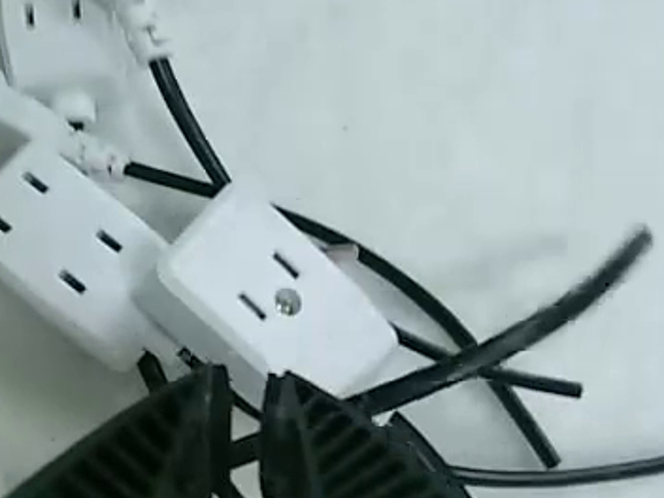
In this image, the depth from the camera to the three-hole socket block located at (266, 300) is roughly 6.8 inches.
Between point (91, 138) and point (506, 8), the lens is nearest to point (91, 138).
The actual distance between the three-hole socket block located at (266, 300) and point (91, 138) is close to 2.6 inches.
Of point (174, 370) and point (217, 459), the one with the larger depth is point (174, 370).
